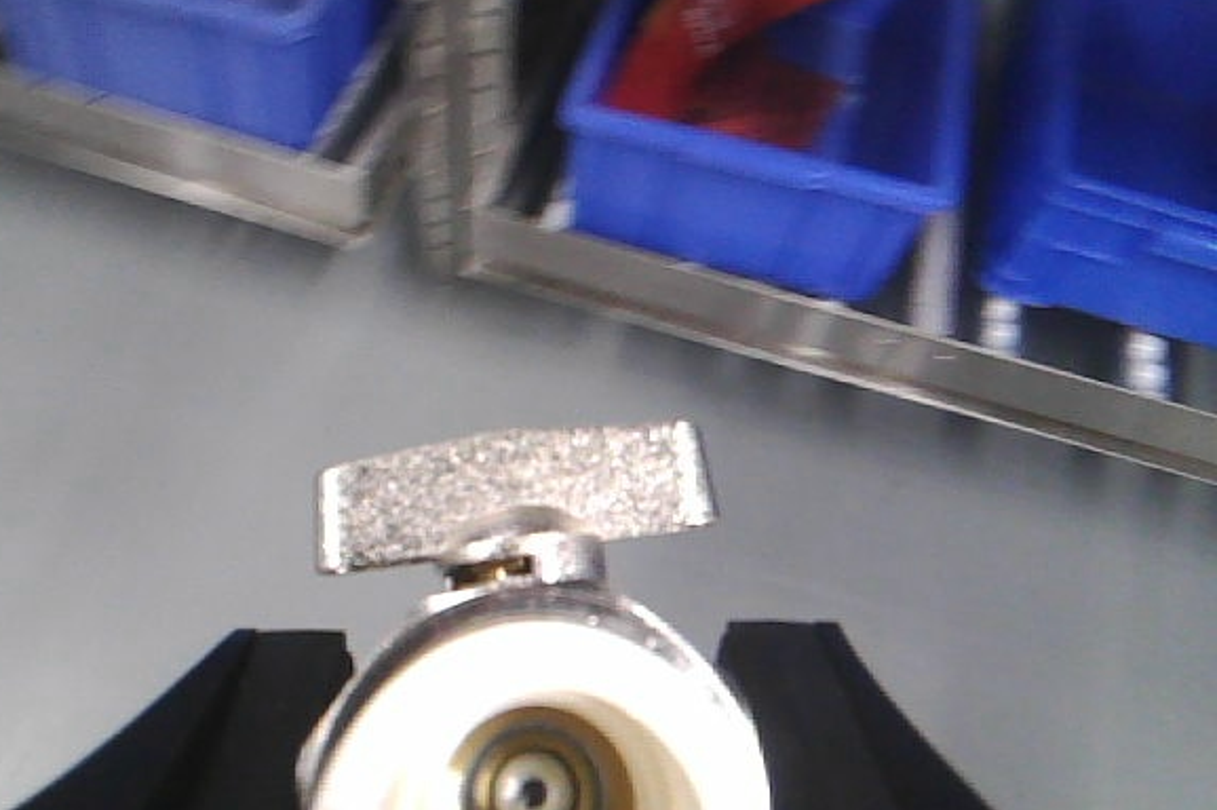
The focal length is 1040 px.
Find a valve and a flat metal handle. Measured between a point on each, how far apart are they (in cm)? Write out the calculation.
Valve: at (532, 720), depth ~ 10.2 cm
Flat metal handle: at (517, 494), depth ~ 12.2 cm
Offset across the image ~ 2.0 cm
Depth offset = 12.2 - 10.2 = 2.0 cm
Total distance = sqrt(offset across the image**2 + depth offset**2) = sqrt(2.0**2 + 2.0**2) = 2.8 cm
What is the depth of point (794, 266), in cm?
118.7
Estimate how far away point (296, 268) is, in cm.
137.5
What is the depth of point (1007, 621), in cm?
118.5
